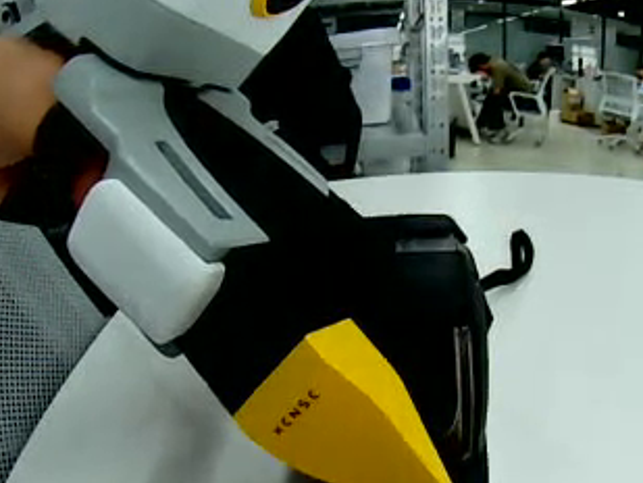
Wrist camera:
<question>Tell me the distance from the viewpoint to the black rounded tape measure near (x=431, y=311). I need it in centimeters. Just the number.</question>
<answer>9.8</answer>
<question>Tell me the distance from the viewpoint to the spot at pixel (x=567, y=413). I need it in centimeters. Just the number.</question>
<answer>14.7</answer>
<question>Tell me the distance from the viewpoint to the spot at pixel (x=213, y=400). I need it in centimeters. Just the number.</question>
<answer>19.4</answer>
<question>Tell me the distance from the viewpoint to the spot at pixel (x=107, y=225). I need it in centimeters. Just the number.</question>
<answer>7.9</answer>
<question>Tell me the distance from the viewpoint to the spot at pixel (x=633, y=288). I need it in centimeters. Just the number.</question>
<answer>22.4</answer>
<question>Tell me the distance from the viewpoint to the spot at pixel (x=109, y=471). I need it in centimeters. Just the number.</question>
<answer>15.8</answer>
<question>From where this photo was taken, how far away is the spot at pixel (x=560, y=273)? I need it in centimeters. Just the number.</question>
<answer>25.0</answer>
<question>Is the spot at pixel (x=577, y=346) out past 10cm from the camera?</question>
<answer>Yes</answer>
